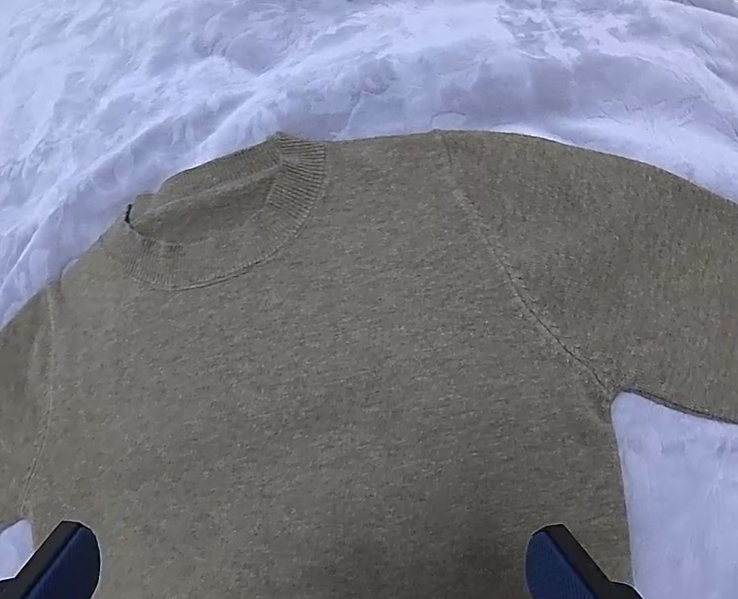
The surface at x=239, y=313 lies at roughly 32 cm from the camera.
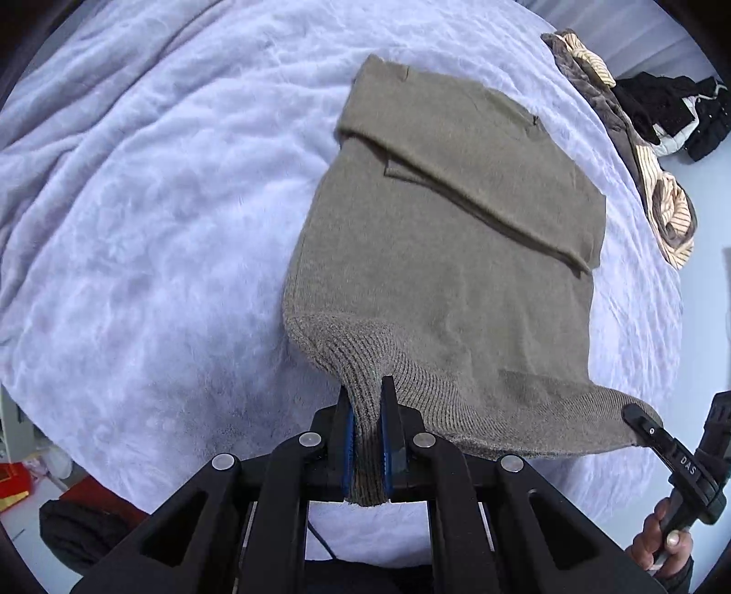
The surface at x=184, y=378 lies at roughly 21 cm from the camera.
